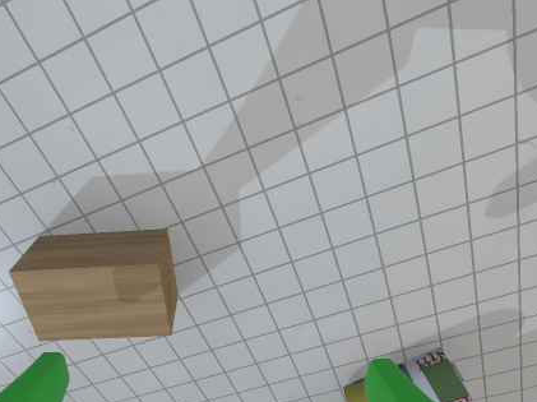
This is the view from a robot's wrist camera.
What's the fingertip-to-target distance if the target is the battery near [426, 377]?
10 cm
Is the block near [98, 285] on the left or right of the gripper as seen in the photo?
left
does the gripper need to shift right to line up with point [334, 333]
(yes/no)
yes
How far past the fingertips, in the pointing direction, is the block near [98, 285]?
2 cm
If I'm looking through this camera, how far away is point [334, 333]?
18 cm
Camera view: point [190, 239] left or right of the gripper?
left
